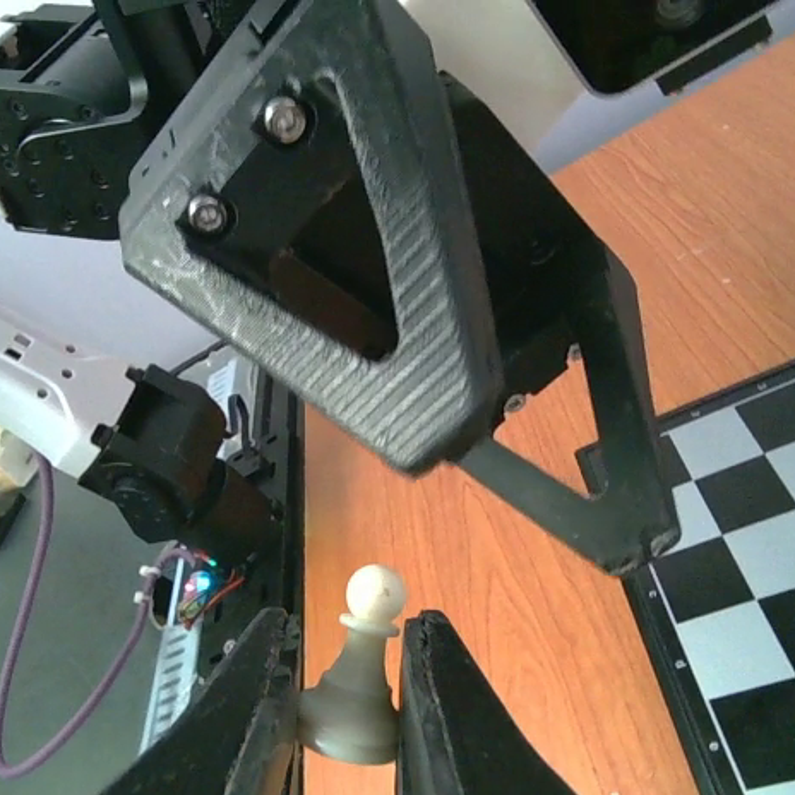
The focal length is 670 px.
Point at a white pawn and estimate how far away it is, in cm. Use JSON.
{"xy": [345, 715], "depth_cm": 8.5}
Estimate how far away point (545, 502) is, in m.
0.132
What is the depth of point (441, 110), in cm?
10.5
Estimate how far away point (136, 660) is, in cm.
49.0
